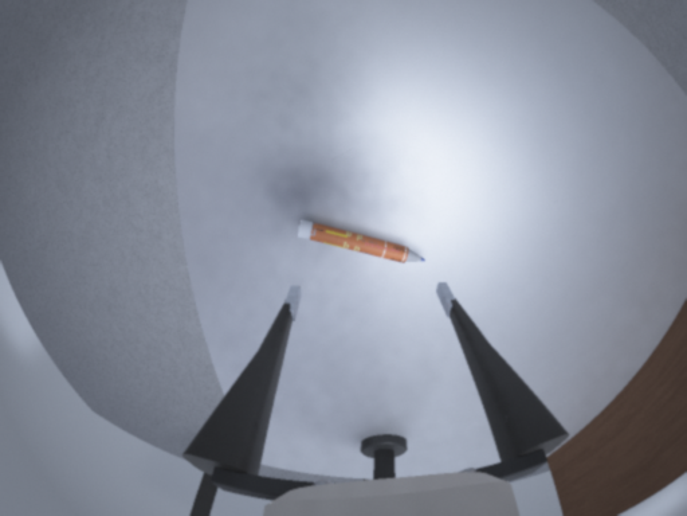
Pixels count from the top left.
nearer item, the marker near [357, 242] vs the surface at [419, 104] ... The surface at [419, 104]
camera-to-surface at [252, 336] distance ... 30.7 centimeters
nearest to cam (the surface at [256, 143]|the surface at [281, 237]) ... The surface at [256, 143]
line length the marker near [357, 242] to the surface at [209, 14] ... 24.8 centimeters
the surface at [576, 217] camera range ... 20.7 centimeters
